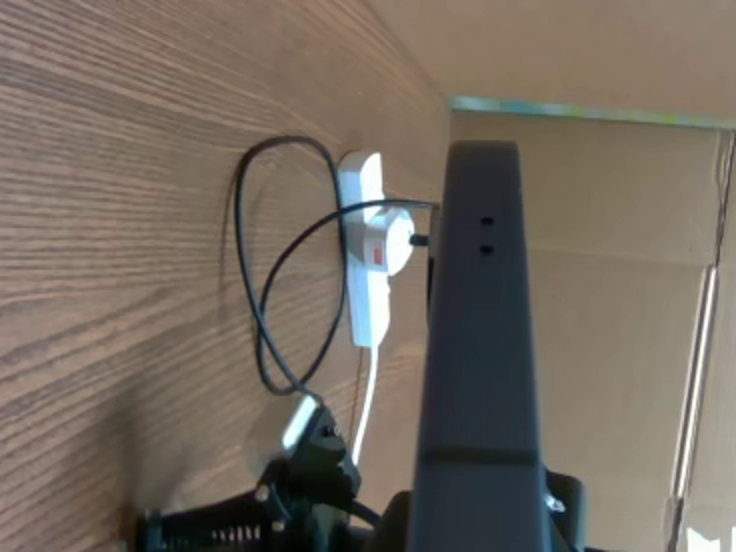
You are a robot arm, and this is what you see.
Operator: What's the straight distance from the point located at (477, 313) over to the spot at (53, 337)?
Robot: 10.1 inches
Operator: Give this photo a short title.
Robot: Power strip and looped black cable
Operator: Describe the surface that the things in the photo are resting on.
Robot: They are on a brown wood-grain surface.
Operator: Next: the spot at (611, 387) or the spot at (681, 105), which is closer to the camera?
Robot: The spot at (681, 105)
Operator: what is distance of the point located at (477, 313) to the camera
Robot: 3.6 inches
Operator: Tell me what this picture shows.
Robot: A white power strip with a plug in it and a looped black cable lie on a wood-grain surface beside cardboard, with a long dark gripper part and black mechanical parts in the foreground.
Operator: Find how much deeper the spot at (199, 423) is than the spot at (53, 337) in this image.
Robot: 4.7 inches
